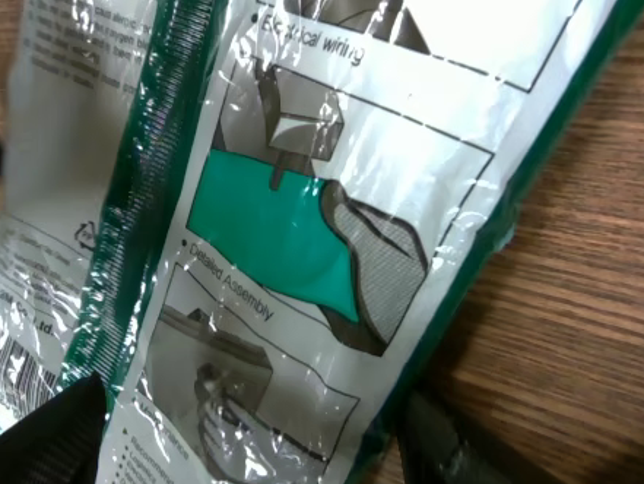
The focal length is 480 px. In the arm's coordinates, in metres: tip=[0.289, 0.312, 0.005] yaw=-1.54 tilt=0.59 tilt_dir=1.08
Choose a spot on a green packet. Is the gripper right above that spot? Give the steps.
Green packet: at (359, 95)
Going straight down, the gripper lands at: (255, 397)
Gap right in the image ≈ 0.020 m
Gap up in the image ≈ 0.058 m
Image right, in the arm's axes = (cos(yaw), sin(yaw)) = (cos(-1.54), sin(-1.54)) = (0.031, -1.000)
Image up, in the arm's axes = (-sin(yaw), cos(yaw)) = (1.000, 0.031)
Move = gap right × image right + gap up × image up = 0.020 × (0.031, -1.000) + 0.058 × (1.000, 0.031) = (0.059, -0.018) m
New position = tip + move = (0.289, 0.312) + (0.059, -0.018) = (0.348, 0.294) m
Length of the move = √(0.059² + (-0.018)²) = 0.062 m
Lined up (within 0.02 m)? 0.062 ≥ 0.02, so no
